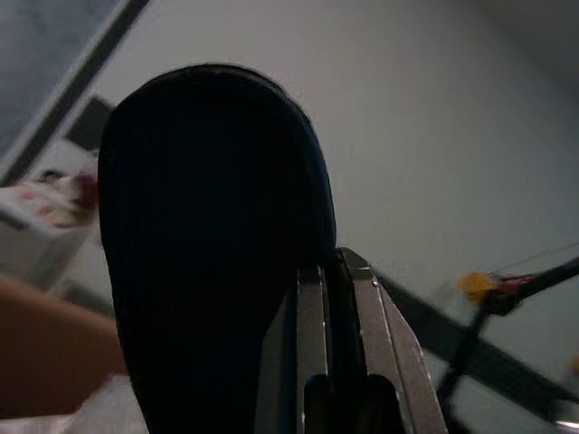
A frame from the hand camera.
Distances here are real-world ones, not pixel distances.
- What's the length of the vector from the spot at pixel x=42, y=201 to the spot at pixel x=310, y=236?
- Between the spot at pixel x=42, y=201 and the spot at pixel x=310, y=236, the distance is 1.22m.
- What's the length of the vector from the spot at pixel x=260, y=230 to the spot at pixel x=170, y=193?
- Between the spot at pixel x=260, y=230 and the spot at pixel x=170, y=193, the distance is 0.03m.
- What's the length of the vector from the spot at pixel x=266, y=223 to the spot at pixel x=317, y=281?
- Between the spot at pixel x=266, y=223 and the spot at pixel x=317, y=281, the distance is 0.04m.
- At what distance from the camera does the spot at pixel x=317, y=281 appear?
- The photo places the spot at pixel x=317, y=281 at a depth of 0.09m.
